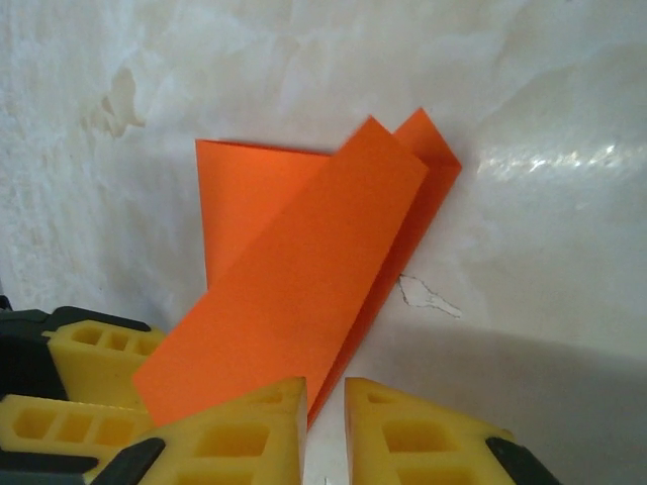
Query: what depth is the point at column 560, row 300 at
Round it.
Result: 7 centimetres
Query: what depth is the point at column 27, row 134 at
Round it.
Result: 30 centimetres
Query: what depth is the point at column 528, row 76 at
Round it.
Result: 7 centimetres
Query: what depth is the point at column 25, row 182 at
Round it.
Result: 34 centimetres
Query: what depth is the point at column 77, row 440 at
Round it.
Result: 13 centimetres
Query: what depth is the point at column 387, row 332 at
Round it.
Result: 10 centimetres
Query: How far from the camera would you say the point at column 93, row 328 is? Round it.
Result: 17 centimetres
